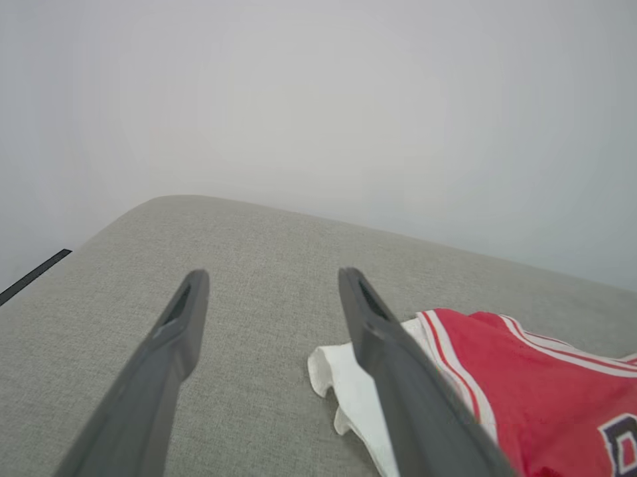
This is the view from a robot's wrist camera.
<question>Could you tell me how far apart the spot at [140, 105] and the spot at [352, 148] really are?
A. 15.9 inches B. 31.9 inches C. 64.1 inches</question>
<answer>A</answer>
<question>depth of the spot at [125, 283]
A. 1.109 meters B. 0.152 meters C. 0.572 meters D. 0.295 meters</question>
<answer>D</answer>
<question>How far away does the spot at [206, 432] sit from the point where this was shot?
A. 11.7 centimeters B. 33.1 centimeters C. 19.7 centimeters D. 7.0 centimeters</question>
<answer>C</answer>
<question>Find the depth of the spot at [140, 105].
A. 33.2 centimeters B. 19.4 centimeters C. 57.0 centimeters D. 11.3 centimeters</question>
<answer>C</answer>
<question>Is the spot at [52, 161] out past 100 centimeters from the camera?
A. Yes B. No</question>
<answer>B</answer>
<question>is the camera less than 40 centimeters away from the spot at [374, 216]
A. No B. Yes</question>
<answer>A</answer>
